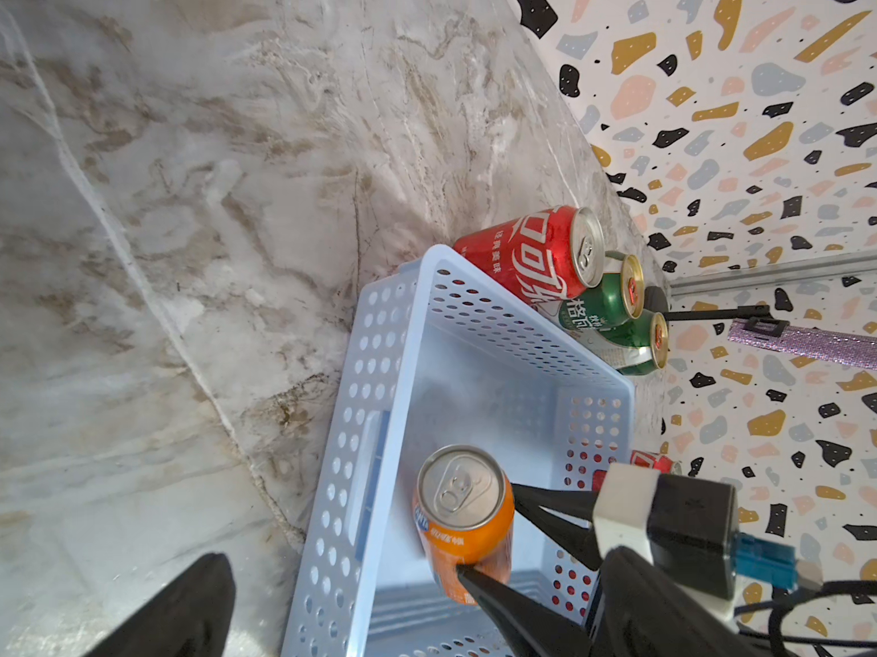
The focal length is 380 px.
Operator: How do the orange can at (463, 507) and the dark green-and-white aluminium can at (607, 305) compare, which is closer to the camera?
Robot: The orange can is the nearer one.
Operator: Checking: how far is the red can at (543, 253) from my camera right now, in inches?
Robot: The camera is 10.5 in from the red can at (543, 253).
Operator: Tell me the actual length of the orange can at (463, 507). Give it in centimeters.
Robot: It's about 10.3 cm long.
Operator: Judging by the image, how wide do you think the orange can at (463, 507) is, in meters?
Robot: About 0.059 m across.
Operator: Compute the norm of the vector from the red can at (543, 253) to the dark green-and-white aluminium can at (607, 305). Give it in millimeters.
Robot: Around 96 mm.
